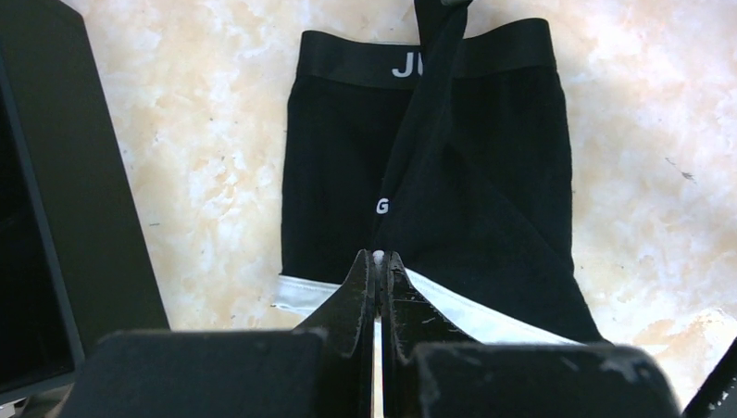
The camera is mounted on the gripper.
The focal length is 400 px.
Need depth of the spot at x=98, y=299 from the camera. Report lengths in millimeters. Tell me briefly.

It's roughly 224 millimetres from the lens.

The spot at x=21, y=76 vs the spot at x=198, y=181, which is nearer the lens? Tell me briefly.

The closer one is the spot at x=21, y=76.

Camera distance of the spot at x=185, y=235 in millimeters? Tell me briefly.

Its depth is about 281 millimetres.

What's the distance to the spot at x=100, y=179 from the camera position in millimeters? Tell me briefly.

The depth is 257 millimetres.

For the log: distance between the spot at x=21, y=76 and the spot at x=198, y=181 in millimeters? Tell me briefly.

The distance is about 107 millimetres.

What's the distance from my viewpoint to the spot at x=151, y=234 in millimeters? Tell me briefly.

Its depth is about 282 millimetres.

